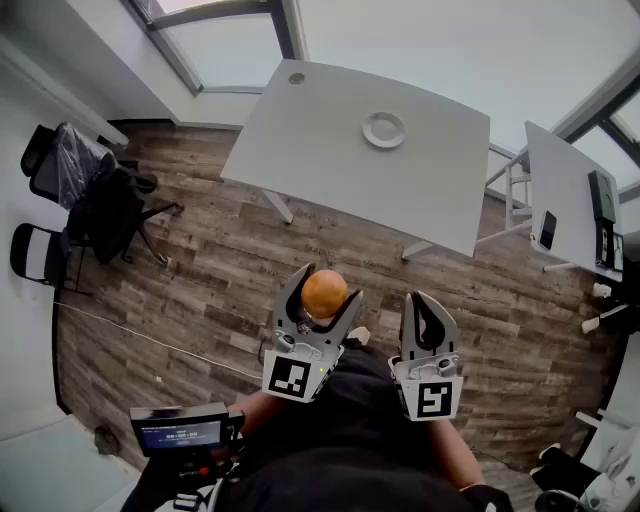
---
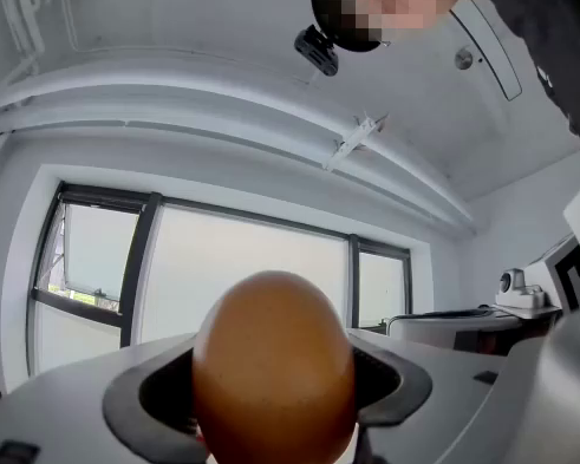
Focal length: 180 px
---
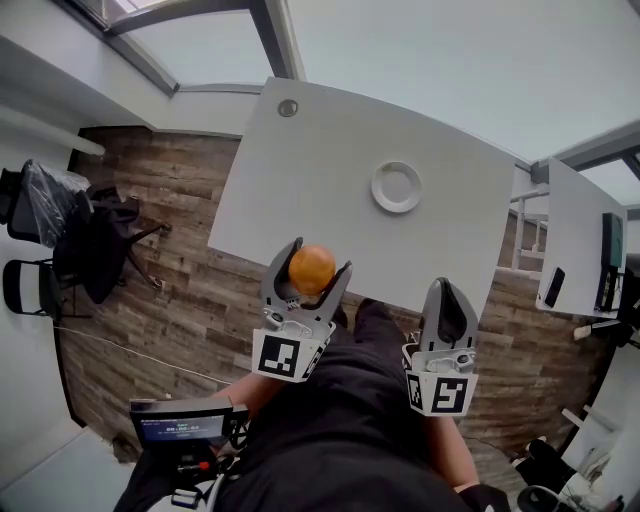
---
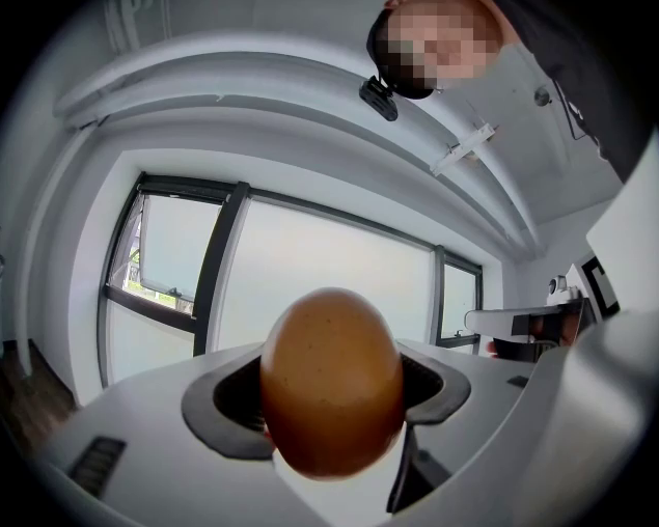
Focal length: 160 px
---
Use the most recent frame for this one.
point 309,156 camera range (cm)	71.9
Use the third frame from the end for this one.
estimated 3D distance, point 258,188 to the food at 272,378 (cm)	108.4
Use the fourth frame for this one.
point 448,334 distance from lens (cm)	122.1
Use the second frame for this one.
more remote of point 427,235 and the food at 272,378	point 427,235
